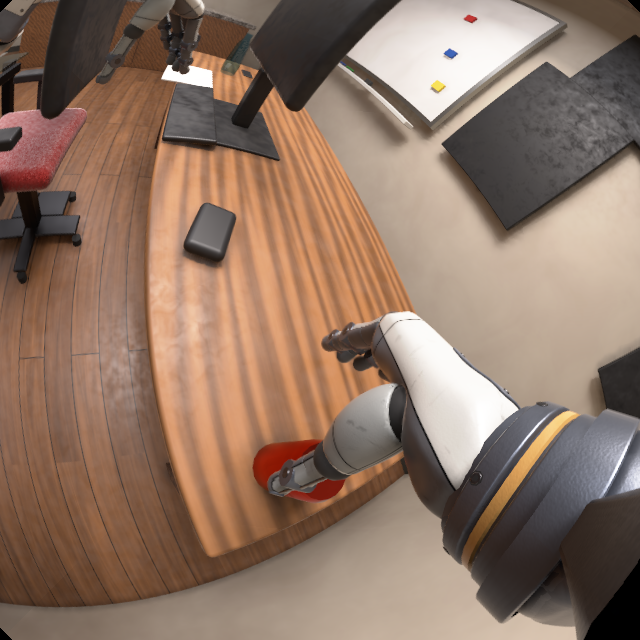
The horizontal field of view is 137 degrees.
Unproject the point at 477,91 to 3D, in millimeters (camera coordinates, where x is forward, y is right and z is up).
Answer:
(877, 843, 1223)

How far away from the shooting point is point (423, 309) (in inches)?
54.37

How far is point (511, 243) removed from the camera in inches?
38.51

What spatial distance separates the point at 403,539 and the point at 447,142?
1.832 meters

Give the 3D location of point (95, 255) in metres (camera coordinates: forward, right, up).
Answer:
(0.914, -1.049, 0.301)

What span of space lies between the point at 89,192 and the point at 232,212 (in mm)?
1300

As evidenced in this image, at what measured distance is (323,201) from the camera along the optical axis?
75.6 cm

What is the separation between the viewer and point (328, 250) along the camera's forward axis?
65.7cm

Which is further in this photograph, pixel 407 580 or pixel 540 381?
pixel 540 381

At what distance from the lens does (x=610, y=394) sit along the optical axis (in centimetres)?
58.3

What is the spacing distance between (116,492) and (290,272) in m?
0.994

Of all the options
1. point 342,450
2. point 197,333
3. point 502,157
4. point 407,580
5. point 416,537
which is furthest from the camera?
point 502,157

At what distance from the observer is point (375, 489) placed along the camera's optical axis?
1276mm

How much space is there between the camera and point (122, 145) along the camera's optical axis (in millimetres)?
1192

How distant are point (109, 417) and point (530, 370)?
1.759 meters

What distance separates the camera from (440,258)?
1.280 metres

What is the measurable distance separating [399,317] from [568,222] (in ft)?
4.184

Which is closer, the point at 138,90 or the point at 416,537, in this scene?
the point at 416,537

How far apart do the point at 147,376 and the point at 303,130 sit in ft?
3.999

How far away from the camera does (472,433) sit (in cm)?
6.1

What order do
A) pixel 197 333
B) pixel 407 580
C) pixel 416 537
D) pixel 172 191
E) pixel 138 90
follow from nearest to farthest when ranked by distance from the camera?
pixel 197 333 → pixel 172 191 → pixel 407 580 → pixel 416 537 → pixel 138 90

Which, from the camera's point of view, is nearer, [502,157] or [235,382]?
[235,382]

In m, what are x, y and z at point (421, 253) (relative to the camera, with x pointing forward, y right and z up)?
(1.365, 0.557, 0.365)
